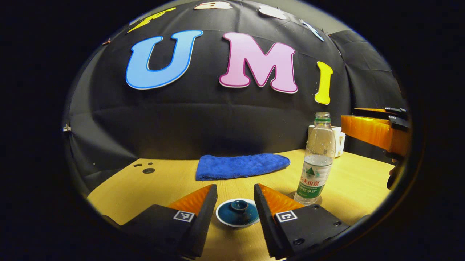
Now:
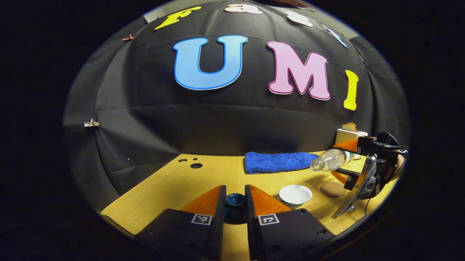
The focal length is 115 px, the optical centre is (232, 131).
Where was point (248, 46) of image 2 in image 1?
[202, 40]
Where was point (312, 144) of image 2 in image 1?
[280, 143]
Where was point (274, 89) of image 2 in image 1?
[226, 82]
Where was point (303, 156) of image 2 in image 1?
[267, 158]
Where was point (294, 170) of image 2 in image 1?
[254, 175]
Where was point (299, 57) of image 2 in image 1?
[260, 47]
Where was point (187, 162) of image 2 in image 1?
[141, 167]
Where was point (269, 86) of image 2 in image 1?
[220, 78]
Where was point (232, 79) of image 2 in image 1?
[178, 75]
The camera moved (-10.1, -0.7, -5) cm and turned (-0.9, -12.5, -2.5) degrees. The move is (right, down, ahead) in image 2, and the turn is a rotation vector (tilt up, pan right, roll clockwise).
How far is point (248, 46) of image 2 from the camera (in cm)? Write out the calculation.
In image 1: (202, 40)
Lens distortion: too large to triangulate
Estimated depth ≈ 35.3 cm
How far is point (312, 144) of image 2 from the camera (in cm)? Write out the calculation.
In image 1: (280, 143)
Lens distortion: too large to triangulate
Estimated depth ≈ 49.7 cm
